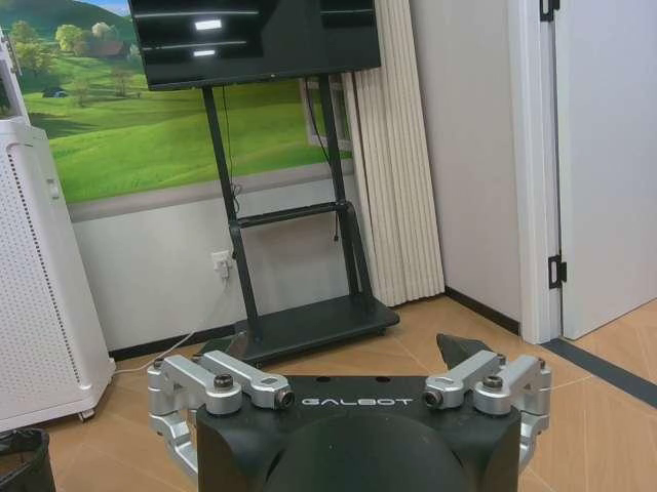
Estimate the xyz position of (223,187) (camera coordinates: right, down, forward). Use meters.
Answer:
(-0.446, -0.272, 1.771)

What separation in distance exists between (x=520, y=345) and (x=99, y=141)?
1.94 m

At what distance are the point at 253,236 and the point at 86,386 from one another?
928 millimetres

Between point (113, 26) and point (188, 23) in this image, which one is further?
point (113, 26)

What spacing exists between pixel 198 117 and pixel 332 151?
0.63 m

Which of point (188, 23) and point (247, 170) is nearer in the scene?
point (188, 23)

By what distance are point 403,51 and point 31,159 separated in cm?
156.1

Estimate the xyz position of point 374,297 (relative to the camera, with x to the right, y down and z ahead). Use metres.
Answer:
(0.248, 0.246, 2.012)

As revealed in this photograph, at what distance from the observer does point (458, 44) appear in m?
1.61

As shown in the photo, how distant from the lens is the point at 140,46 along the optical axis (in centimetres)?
147.7

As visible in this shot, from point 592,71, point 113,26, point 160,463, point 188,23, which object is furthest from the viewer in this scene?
point 113,26

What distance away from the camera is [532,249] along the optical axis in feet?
4.76

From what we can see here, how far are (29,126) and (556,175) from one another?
182.6cm

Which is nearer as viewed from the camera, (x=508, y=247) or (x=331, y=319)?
(x=508, y=247)

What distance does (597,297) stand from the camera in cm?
154.6

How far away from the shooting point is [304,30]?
1.64 meters

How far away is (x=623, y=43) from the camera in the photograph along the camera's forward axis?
1422mm

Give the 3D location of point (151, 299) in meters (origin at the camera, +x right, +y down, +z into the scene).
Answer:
(-0.829, 0.246, 1.918)

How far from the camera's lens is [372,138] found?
1.88 meters

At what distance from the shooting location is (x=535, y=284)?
1475 millimetres

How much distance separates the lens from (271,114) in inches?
74.41

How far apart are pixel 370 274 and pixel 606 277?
3.232 feet

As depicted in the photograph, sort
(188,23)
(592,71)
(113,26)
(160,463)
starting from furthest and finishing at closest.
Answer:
(113,26) → (188,23) → (592,71) → (160,463)
